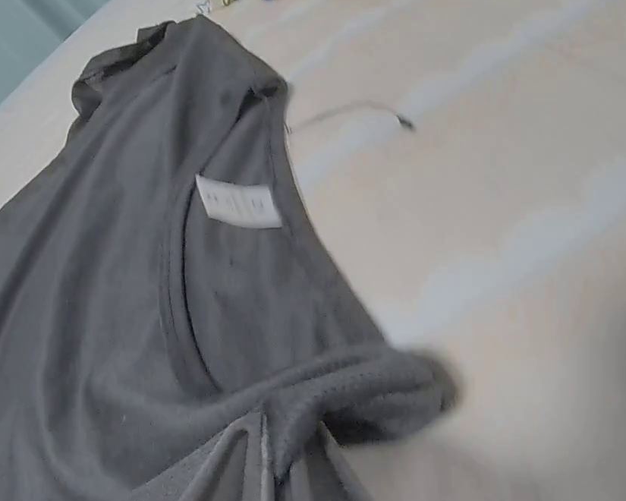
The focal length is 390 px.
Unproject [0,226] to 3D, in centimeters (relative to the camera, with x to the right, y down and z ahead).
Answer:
(-28.7, -1.7, 29.5)

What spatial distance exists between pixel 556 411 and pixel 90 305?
0.197 meters

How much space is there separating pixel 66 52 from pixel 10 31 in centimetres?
81.4

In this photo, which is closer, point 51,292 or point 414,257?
point 414,257

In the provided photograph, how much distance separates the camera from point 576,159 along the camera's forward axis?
109 mm

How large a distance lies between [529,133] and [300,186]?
8.8 centimetres

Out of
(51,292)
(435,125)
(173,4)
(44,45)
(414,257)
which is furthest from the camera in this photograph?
(44,45)

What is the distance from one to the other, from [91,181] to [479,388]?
0.821 ft

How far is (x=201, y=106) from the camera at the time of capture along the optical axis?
21.8 centimetres

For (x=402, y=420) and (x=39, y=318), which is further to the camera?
(x=39, y=318)

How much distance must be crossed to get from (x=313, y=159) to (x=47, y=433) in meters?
0.168

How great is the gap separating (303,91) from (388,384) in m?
0.151

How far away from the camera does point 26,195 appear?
11.83 inches

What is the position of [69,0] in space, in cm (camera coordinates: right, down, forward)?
(-93.0, -96.4, 116.1)

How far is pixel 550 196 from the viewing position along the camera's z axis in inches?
4.26

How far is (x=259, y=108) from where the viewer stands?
194 millimetres

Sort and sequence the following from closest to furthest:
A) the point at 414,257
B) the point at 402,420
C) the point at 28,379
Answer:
the point at 402,420, the point at 414,257, the point at 28,379

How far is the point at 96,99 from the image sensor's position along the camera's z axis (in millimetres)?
324

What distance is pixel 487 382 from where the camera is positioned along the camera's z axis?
93mm

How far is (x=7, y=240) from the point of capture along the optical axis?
10.49 inches

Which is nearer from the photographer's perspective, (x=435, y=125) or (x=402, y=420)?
(x=402, y=420)

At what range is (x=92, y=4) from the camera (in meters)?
1.207

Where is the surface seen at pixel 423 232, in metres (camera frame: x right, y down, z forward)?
(0.035, -0.005, 0.123)
